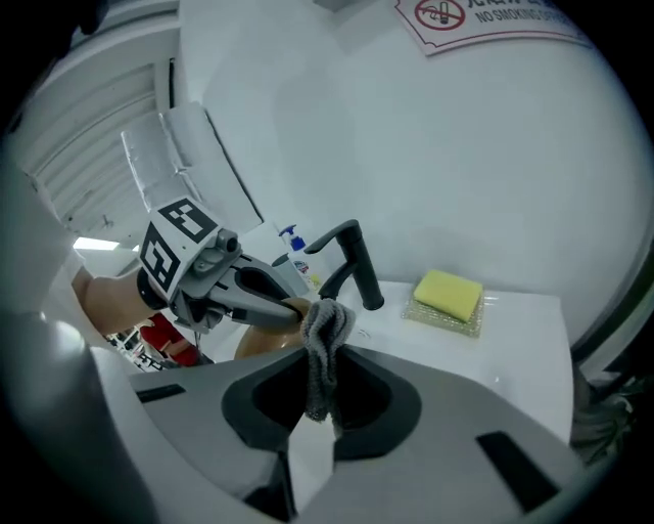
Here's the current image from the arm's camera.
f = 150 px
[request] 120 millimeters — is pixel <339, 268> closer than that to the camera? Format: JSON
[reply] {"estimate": false}
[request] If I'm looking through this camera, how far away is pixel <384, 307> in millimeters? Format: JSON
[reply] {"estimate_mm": 293}
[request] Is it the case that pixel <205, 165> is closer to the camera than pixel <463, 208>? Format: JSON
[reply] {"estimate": false}
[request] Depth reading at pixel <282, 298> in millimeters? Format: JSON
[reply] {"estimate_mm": 191}
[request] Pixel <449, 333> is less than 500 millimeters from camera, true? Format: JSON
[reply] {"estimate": true}
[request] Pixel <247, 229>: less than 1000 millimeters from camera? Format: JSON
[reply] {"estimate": true}
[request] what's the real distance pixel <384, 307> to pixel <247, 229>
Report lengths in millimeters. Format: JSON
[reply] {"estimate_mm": 578}
